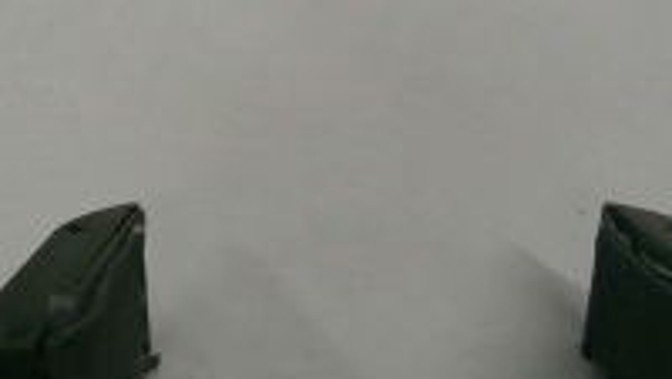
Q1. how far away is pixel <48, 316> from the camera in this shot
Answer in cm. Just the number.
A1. 6.5

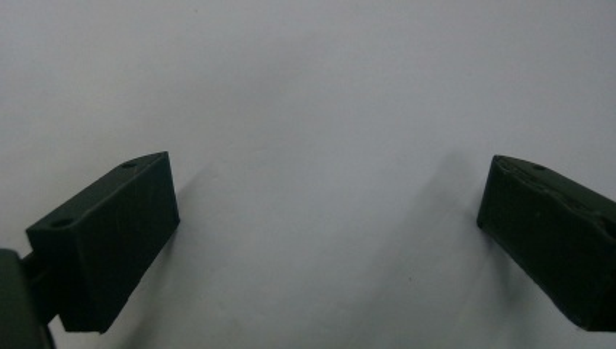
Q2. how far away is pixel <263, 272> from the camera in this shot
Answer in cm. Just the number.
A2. 9.1

